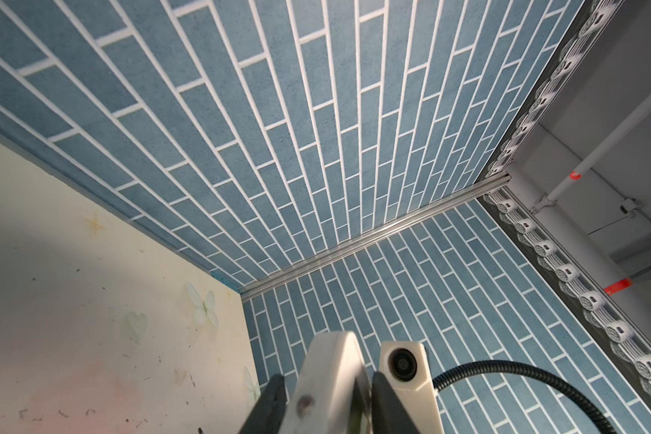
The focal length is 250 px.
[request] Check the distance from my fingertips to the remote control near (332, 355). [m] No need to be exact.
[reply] 0.02
